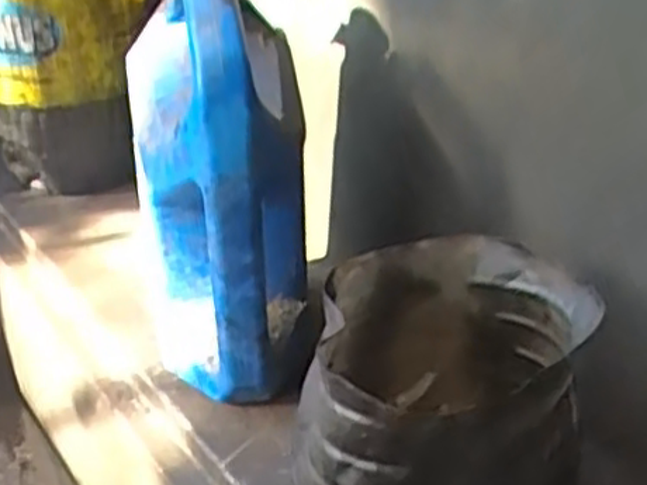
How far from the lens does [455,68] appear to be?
706mm

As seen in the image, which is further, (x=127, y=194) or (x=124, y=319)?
(x=127, y=194)

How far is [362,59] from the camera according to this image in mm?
740

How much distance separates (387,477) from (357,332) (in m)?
0.14

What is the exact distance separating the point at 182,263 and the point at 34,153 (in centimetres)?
40.6

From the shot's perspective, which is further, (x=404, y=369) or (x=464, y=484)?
(x=404, y=369)

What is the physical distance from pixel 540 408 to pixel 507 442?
2.5cm

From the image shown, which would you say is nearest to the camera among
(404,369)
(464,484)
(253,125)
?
(464,484)

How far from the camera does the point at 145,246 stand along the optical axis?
889 mm

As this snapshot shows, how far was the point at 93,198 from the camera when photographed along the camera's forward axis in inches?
38.94

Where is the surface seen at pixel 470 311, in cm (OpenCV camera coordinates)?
(9.6, 4.6, 59.5)

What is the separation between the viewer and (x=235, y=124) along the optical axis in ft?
1.84

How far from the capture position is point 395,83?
0.74 meters

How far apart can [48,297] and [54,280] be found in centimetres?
1.9

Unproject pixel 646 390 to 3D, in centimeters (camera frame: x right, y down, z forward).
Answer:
(19.7, 9.1, 56.2)

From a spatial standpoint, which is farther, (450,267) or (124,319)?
(124,319)

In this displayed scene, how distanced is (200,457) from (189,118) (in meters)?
0.25

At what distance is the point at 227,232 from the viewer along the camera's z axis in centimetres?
57.4

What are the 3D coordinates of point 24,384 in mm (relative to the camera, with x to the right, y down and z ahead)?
(-343, 162, 979)

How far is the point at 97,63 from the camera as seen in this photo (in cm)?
91.9

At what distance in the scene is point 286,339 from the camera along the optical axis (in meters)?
0.68

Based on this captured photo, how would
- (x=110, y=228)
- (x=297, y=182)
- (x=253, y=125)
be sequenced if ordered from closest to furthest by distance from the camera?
(x=253, y=125), (x=297, y=182), (x=110, y=228)

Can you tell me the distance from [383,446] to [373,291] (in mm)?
139
